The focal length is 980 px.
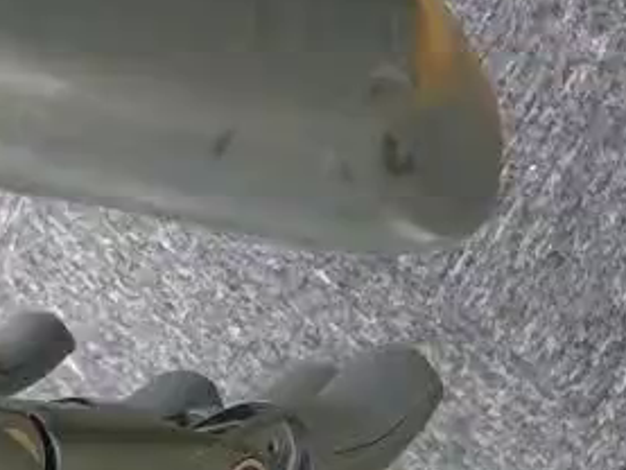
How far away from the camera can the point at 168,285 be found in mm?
784

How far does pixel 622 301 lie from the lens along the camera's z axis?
0.602 m

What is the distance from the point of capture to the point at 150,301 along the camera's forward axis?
797 mm

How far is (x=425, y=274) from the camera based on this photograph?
0.664m

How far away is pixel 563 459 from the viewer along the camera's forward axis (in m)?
0.646

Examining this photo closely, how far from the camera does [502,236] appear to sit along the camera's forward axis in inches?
24.82

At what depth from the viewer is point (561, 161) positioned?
60.0cm

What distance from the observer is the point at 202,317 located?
2.534ft
